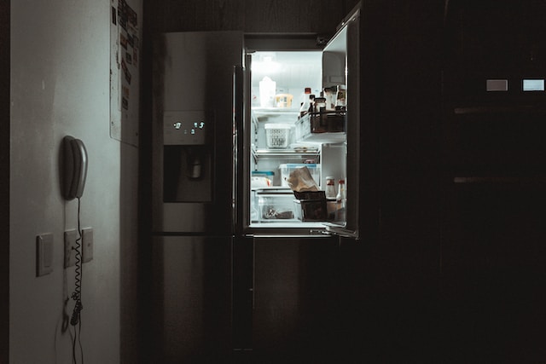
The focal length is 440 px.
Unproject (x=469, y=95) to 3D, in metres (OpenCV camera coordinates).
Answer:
(0.93, -0.41, 2.09)

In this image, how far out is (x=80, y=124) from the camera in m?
1.53

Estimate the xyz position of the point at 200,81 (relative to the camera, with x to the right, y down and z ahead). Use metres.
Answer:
(-0.36, -0.50, 2.20)

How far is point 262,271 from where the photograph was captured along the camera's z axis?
224cm

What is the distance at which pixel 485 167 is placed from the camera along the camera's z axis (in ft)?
6.84

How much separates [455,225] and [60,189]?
5.65 feet

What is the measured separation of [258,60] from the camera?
2.54 meters

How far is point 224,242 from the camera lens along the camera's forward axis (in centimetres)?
217

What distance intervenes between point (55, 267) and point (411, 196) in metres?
1.61

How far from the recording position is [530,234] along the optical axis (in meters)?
2.06

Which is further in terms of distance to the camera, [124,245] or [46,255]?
[124,245]

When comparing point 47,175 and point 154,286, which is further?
point 154,286

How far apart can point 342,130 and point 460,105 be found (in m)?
0.57

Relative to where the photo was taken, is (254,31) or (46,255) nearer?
(46,255)

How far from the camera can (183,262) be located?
219 cm

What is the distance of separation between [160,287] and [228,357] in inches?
18.8

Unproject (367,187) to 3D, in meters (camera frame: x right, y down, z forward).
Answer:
(0.36, 0.02, 1.70)

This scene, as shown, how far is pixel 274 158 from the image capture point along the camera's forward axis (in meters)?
2.79

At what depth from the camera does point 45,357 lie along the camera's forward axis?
130 centimetres

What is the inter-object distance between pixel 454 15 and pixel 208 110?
1.26m

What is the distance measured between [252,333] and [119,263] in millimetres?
750
